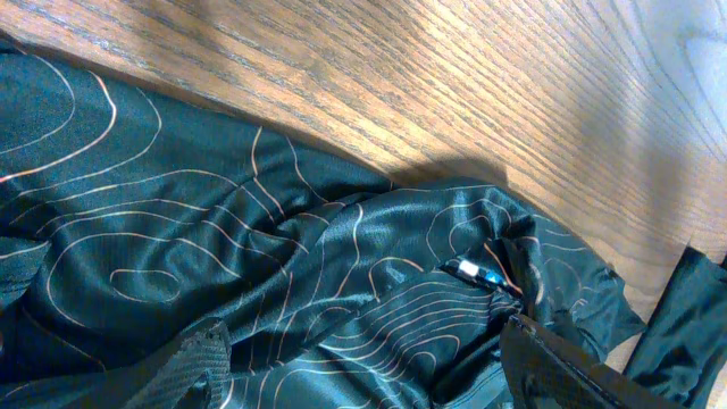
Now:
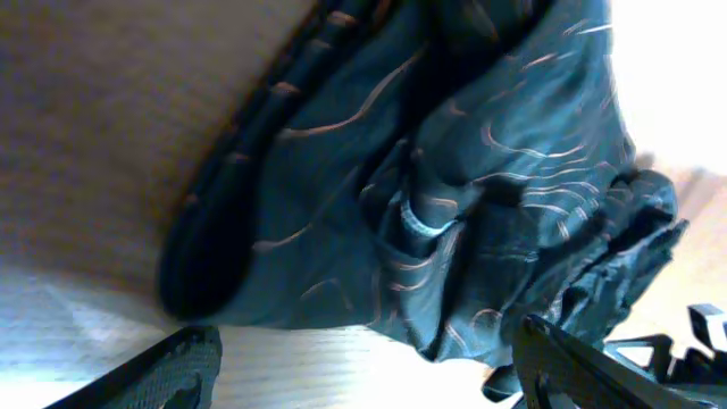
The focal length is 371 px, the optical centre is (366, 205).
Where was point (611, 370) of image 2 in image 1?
on the gripper
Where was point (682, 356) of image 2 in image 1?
out of view
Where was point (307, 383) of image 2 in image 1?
out of view
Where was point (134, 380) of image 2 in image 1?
on the gripper
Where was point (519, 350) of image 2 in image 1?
on the gripper
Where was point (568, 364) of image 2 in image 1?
on the gripper
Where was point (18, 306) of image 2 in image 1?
out of view
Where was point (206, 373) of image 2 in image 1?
on the gripper
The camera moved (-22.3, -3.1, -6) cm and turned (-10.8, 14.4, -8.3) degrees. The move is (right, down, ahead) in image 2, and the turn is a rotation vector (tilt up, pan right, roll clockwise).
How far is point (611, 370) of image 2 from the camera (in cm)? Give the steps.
Same point in image 1: it moves with the camera, so can't triangulate
Estimated depth ≈ 6.4 cm
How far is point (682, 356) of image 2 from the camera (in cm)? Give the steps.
Same point in image 1: out of view, so can't triangulate
Estimated depth ≈ 48.2 cm
